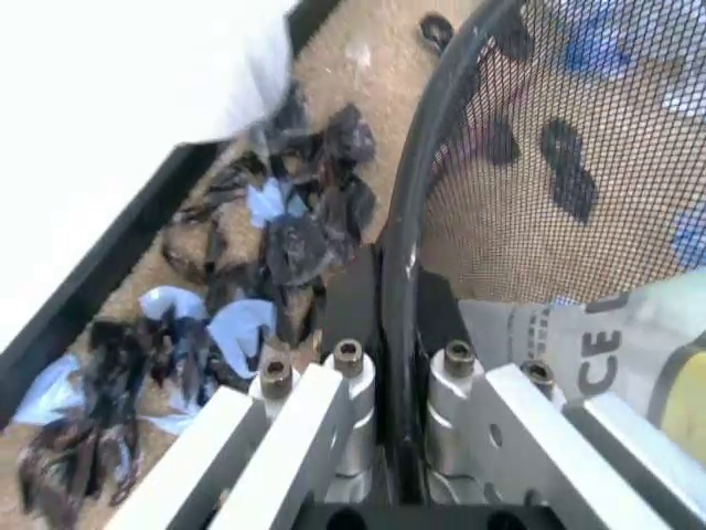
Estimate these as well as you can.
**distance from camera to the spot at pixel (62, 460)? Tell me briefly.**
It's roughly 30 cm from the lens.

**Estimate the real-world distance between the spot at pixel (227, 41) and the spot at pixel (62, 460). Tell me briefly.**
Around 32 cm.

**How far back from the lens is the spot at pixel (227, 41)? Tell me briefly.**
Close to 13 cm.

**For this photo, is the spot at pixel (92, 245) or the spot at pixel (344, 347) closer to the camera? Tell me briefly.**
The closer one is the spot at pixel (344, 347).

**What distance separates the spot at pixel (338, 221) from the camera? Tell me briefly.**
Somewhere near 37 cm.

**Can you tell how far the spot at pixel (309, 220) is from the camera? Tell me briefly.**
The depth is 37 cm.

